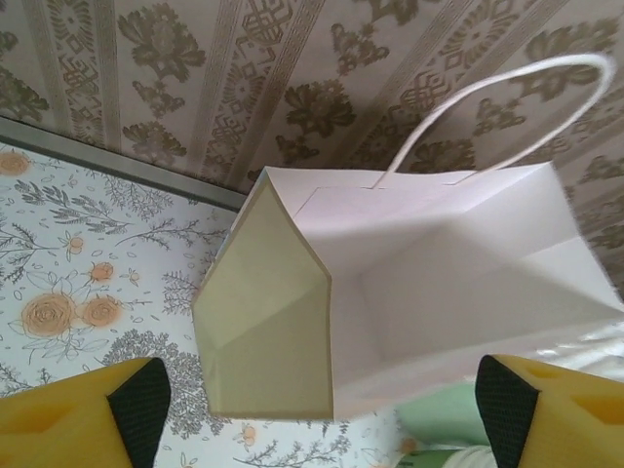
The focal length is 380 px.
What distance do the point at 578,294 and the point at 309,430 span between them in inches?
10.98

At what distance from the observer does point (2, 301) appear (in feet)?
1.078

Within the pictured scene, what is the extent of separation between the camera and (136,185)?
417 mm

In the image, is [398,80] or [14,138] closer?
[398,80]

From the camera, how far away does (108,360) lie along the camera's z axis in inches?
13.50

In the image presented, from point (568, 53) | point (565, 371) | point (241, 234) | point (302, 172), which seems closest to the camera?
point (565, 371)

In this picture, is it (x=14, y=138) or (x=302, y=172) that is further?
(x=14, y=138)

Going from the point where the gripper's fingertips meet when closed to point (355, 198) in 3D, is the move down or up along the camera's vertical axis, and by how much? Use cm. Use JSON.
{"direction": "up", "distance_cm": 5.5}

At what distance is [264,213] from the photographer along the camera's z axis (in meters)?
0.178

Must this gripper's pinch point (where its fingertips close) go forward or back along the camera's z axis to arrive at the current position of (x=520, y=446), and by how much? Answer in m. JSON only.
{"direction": "back", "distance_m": 0.018}

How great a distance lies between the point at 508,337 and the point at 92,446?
0.302m

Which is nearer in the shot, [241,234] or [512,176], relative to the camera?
[241,234]

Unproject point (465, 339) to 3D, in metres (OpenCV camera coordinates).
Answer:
(0.133, 0.093, 0.335)

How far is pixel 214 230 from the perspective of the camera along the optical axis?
432 millimetres

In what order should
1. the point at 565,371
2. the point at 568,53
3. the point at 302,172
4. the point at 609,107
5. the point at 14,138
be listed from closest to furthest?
the point at 565,371 < the point at 302,172 < the point at 568,53 < the point at 609,107 < the point at 14,138

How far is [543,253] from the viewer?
0.856 ft

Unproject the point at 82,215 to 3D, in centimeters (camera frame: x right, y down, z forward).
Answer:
(-23.6, -1.9, 38.2)

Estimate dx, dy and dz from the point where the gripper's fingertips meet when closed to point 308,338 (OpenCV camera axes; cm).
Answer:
(-0.5, 1.0, 6.9)

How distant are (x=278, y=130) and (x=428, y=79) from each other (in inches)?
5.93

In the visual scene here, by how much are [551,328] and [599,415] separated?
22.9 centimetres

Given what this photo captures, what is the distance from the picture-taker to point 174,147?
426mm

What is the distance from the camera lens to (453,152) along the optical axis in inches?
15.00

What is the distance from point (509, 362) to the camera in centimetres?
8.3

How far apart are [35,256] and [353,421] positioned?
35.9 cm

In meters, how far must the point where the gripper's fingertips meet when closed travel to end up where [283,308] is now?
0.095

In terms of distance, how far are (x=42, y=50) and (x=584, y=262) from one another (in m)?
0.456

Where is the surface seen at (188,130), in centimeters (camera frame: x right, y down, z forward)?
(-13.3, -10.9, 39.6)
